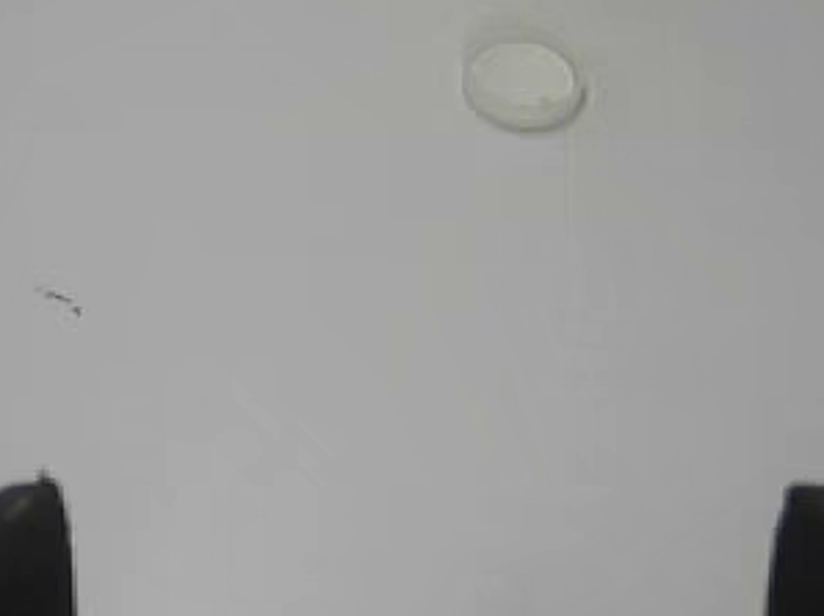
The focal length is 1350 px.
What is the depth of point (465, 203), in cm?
41.0
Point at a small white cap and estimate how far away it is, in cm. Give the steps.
Position in the image: (518, 78)
Endpoints: (463, 77), (579, 77)
Apparent size = 579 - 463 = 116 px
Real size: about 3.8 cm
Depth = focal length * real size / apparent size = 1350 * 3.8 / 116 = 44.2 cm
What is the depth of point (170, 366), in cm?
36.9
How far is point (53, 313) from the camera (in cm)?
37.6
